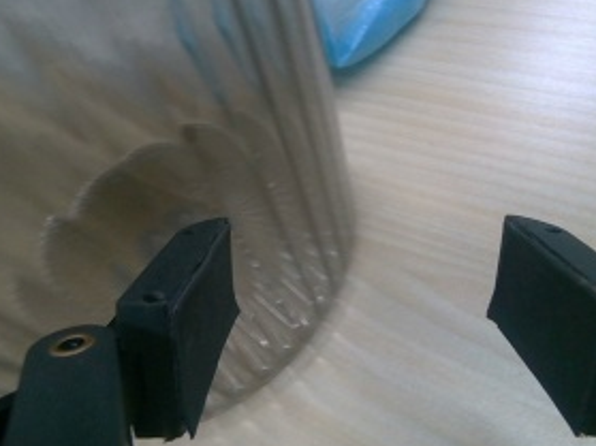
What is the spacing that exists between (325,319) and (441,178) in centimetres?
8.2

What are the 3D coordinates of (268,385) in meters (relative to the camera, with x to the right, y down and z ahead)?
(-0.011, 0.060, 0.174)

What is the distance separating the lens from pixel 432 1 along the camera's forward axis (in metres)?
0.287

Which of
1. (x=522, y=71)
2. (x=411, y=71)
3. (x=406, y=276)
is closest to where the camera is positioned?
(x=406, y=276)

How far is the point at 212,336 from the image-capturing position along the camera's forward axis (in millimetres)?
85

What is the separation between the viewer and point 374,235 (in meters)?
0.198

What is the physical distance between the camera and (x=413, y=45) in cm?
26.5

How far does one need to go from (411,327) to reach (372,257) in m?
0.034

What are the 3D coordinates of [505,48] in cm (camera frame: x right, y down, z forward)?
(11.2, -9.5, 24.4)

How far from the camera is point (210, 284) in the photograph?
8.5 centimetres

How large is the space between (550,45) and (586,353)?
21.9cm

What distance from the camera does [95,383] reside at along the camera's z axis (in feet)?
0.192

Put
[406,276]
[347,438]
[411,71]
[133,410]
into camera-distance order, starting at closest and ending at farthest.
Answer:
[133,410] → [347,438] → [406,276] → [411,71]

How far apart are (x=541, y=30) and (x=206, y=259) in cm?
24.6

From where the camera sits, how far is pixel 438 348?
0.536 feet

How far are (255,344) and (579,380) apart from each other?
0.422 feet

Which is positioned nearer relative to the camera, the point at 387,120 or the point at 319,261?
the point at 319,261

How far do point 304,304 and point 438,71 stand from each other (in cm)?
14.8

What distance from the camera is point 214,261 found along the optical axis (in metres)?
0.088

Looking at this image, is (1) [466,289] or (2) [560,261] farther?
(1) [466,289]

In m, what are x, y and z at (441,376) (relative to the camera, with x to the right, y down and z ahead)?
(0.049, 0.053, 0.158)

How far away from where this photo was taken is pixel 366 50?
0.259 metres

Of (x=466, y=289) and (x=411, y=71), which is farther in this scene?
(x=411, y=71)
